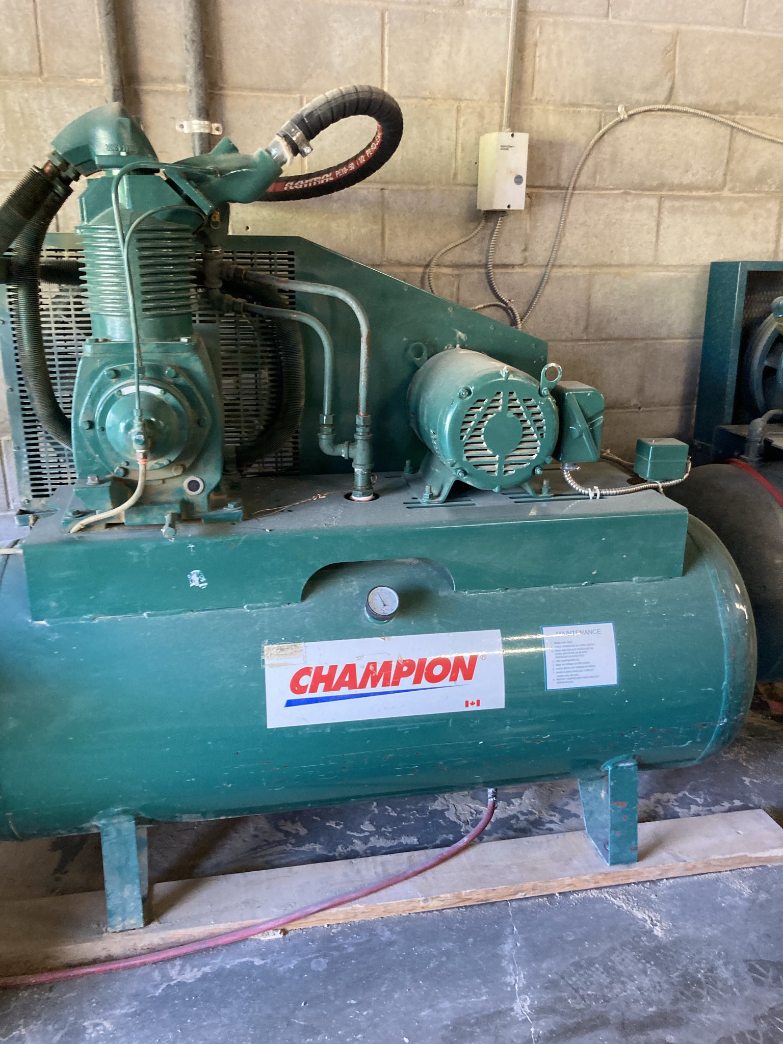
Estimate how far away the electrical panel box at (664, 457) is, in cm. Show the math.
Endpoints: (634, 459), (687, 459)
True span ~ 11.4 cm
Span in pixels = 687 - 634 = 53 px
Focal length ~ 840 px
Distance from the camera = focal length * true span / span in pixels = 840 * 11.4 / 53 = 180.7 cm
